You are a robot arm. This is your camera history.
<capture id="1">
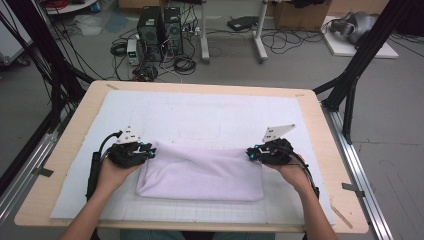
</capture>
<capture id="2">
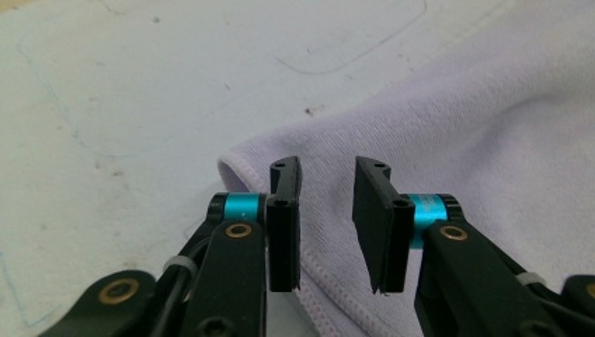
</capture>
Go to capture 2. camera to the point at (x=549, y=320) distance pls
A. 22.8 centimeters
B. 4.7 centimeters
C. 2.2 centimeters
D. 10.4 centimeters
B
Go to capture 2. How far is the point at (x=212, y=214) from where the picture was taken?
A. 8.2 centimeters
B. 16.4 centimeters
A
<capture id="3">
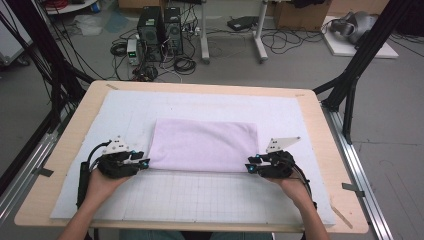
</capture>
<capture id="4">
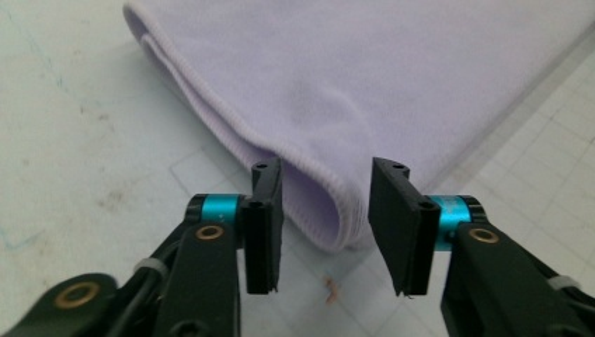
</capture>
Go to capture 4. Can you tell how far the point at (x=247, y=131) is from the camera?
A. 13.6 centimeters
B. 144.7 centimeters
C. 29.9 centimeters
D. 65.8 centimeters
A
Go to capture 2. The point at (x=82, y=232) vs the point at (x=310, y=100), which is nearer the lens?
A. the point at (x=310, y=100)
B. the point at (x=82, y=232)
B
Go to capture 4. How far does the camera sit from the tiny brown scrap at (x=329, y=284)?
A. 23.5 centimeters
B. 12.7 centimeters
B
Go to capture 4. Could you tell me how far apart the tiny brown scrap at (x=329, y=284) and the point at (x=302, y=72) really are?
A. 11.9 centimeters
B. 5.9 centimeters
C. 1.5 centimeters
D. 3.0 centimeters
A
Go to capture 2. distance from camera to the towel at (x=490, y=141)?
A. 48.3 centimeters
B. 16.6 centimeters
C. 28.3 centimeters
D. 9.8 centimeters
B
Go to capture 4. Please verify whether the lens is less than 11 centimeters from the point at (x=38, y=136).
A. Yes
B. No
B
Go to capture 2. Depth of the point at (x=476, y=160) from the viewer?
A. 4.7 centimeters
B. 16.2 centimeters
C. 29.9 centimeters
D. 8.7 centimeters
B
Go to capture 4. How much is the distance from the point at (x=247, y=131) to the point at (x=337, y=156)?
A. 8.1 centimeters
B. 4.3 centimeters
B
